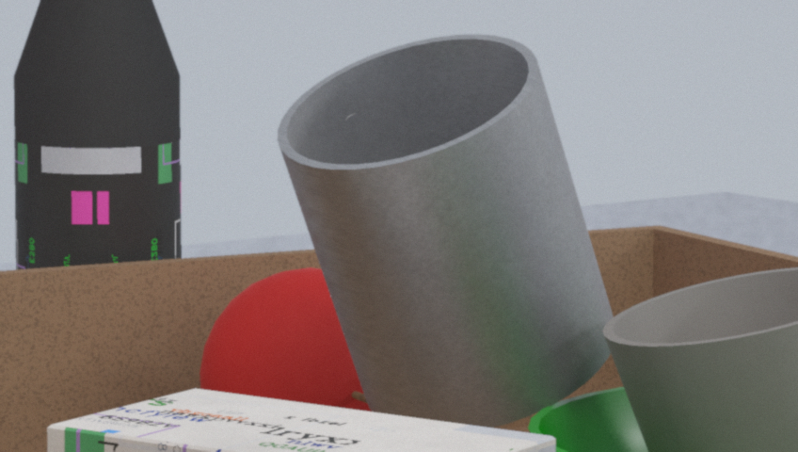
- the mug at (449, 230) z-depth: 93.5 centimeters
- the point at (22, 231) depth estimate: 114.4 centimeters
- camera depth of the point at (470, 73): 99.4 centimeters
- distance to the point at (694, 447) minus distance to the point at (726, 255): -25.0 centimeters
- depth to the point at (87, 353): 111.5 centimeters
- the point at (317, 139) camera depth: 98.8 centimeters
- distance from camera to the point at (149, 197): 113.5 centimeters
